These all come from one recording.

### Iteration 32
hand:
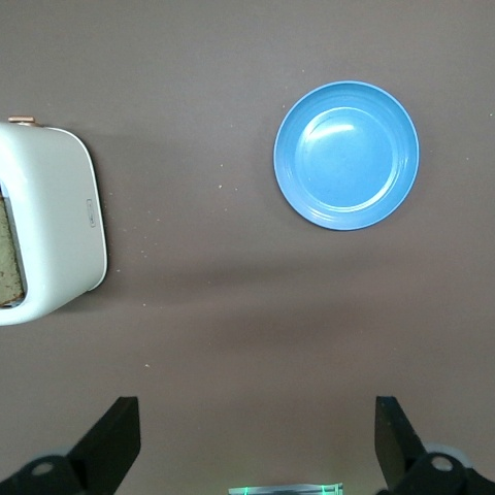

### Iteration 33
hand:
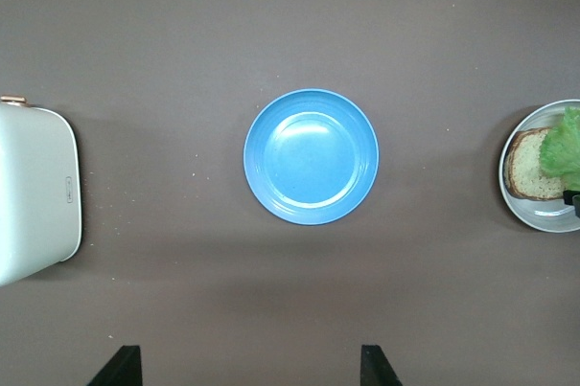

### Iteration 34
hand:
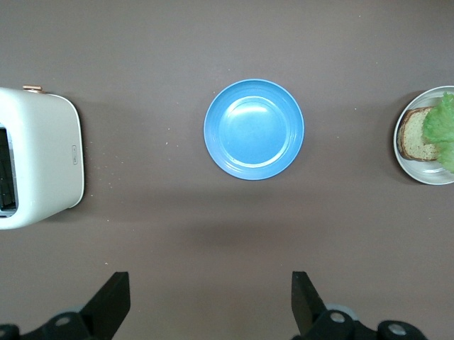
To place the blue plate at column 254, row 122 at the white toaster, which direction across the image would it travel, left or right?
left
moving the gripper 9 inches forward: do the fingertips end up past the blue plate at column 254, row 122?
Nope.
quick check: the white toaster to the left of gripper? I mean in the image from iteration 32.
Yep.
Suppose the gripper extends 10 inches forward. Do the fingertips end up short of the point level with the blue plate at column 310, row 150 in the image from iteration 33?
Yep.
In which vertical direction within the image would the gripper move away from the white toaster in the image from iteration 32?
down
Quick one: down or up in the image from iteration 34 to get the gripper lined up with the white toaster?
up
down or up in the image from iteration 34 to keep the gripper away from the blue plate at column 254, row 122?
down
